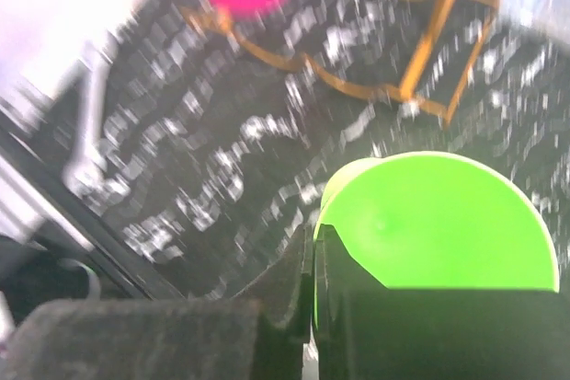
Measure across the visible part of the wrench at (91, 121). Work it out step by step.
Physical size ~ 22.3 cm
Edges: (79, 195), (108, 31)
Apparent size = sqrt((108 - 79)**2 + (195 - 31)**2) = 167 px
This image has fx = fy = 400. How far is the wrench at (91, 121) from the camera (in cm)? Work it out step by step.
Distance from the camera = focal length * physical size / apparent size = 400 * 22.3 / 167 = 53.4 cm
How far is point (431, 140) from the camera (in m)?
0.47
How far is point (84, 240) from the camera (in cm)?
48.8
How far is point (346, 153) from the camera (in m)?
0.48
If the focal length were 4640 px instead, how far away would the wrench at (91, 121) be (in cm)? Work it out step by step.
Distance from the camera = focal length * physical size / apparent size = 4640 * 22.3 / 167 = 619.6 cm
